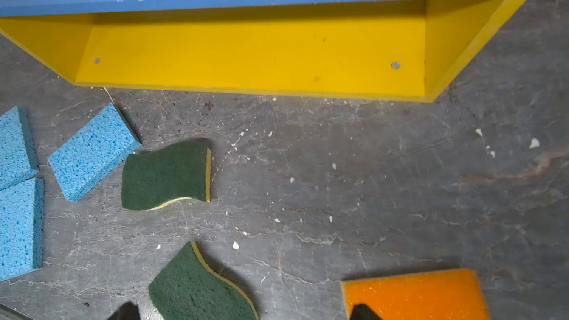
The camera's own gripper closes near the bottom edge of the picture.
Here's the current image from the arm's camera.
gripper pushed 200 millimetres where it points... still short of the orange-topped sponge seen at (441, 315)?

No

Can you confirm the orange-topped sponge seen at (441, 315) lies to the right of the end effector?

Yes

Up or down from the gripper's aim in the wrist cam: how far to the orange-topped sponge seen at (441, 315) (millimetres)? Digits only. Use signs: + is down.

120

